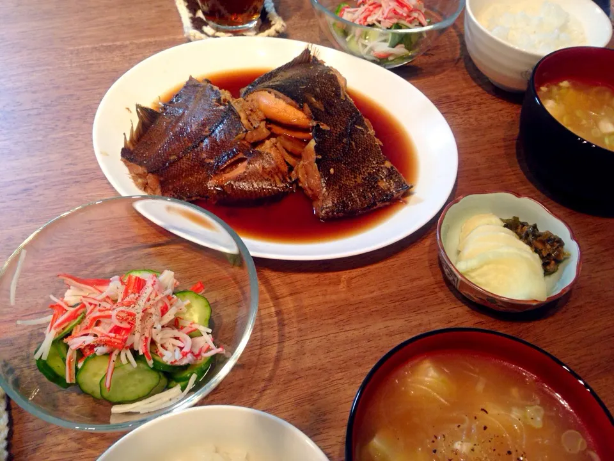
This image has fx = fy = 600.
Input: what is distance of the green cucumber slice seen at column 130, row 383 to the camera
(in centimetres)
Output: 30.2 cm
Input: i need the depth for the small round dish seen at column 504, row 211
(in centimetres)
Output: 39.2 cm
Input: Tell me the depth offset from the surface at column 362, row 334 to the surface at column 350, row 66. (in centimetres)
Output: 15.8 cm
Input: Checking: how far is the surface at column 194, row 337 from my camera right now (centimetres)?
Output: 32.4 cm
Input: Given 81 cm, is the surface at column 275, row 383 nearer the camera than that? Reply YES or NO.
Output: YES
